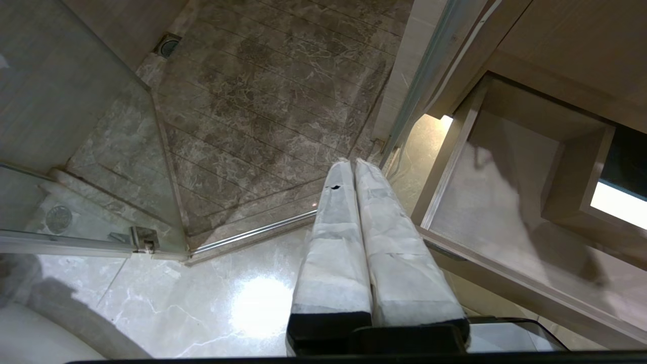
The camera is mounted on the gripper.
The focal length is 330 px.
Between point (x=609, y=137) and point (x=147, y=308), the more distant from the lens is point (x=147, y=308).
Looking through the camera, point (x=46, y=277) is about 87.4 centimetres away.
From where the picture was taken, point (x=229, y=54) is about 101.6 centimetres away.
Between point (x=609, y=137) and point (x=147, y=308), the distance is 109.5 centimetres.
